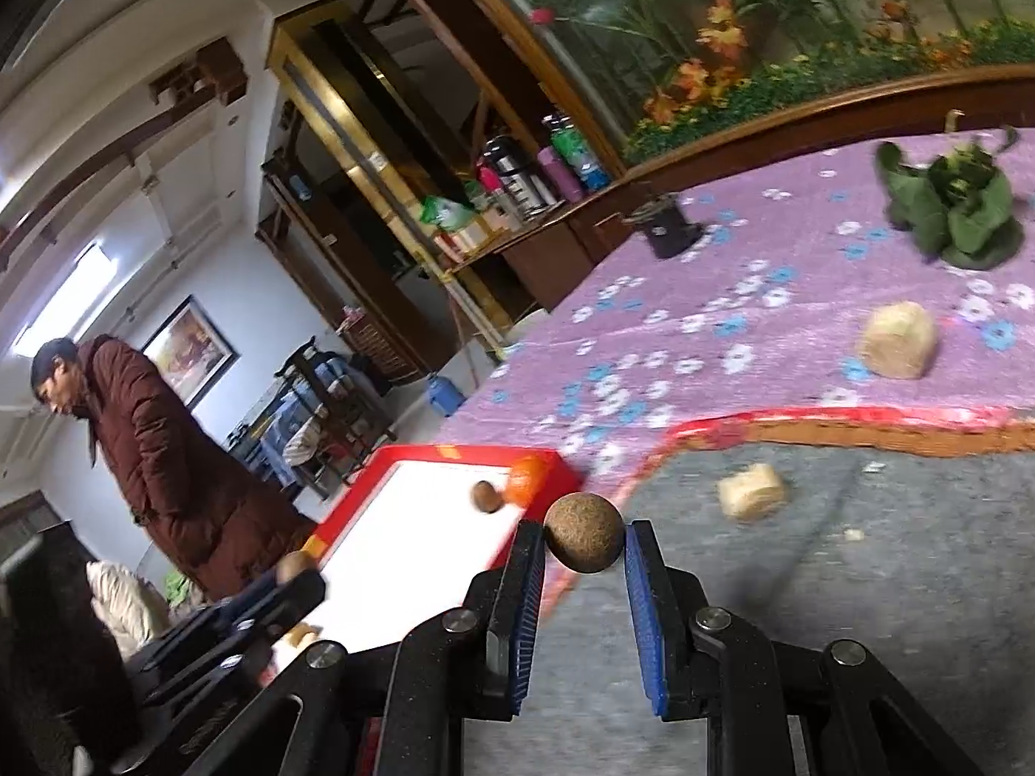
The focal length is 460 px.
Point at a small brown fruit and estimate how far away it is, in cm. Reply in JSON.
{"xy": [583, 526], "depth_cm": 11.8}
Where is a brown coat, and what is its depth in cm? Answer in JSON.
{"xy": [221, 522], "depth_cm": 77.5}
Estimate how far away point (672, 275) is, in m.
0.455
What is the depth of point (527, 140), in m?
1.432
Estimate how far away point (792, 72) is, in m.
0.861
